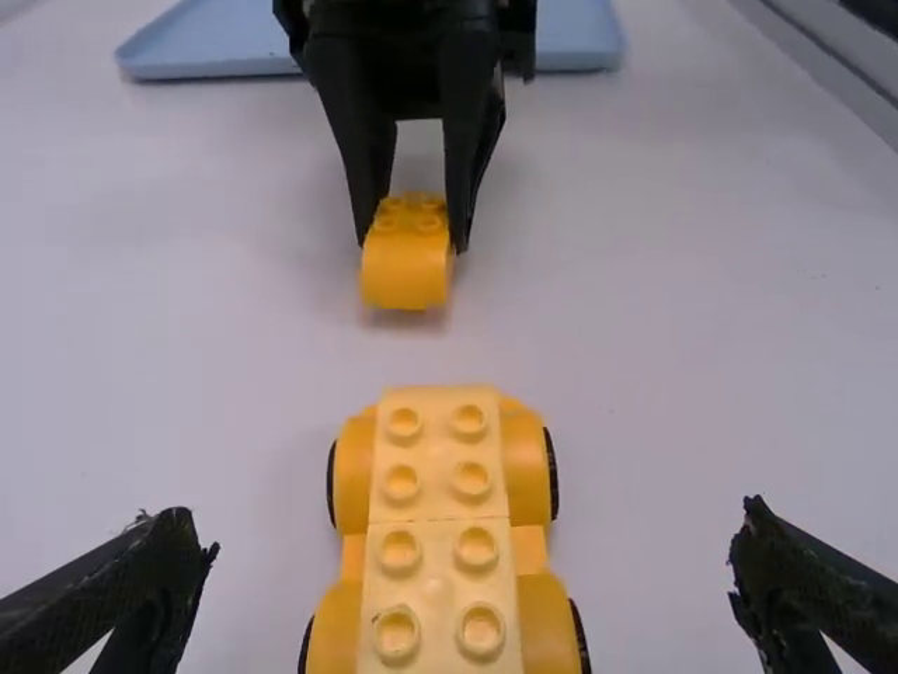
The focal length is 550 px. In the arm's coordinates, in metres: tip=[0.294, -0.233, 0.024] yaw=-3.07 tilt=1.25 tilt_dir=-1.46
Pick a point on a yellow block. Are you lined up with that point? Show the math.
Yellow block: at (407, 252)
Going straight down, the gripper lands at: (475, 594)
Offset right in the picture ≈ -0.024 m
Offset up in the picture ≈ 0.125 m
Picture right, in the arm's axes = (cos(yaw), sin(yaw)) = (cos(-3.07), sin(-3.07)) = (-0.997, -0.072)
Picture up, in the arm's axes = (-sin(yaw), cos(yaw)) = (0.072, -0.997)
Move = offset right × picture right + offset up × picture up = -0.024 × (-0.997, -0.072) + 0.125 × (0.072, -0.997) = (0.033, -0.123) m
New position = tip + move = (0.294, -0.233) + (0.033, -0.123) = (0.327, -0.356) m
Length of the move = √(0.033² + (-0.123)²) = 0.127 m
Lined up (within 0.02 m)? 0.127 ≥ 0.02, so no
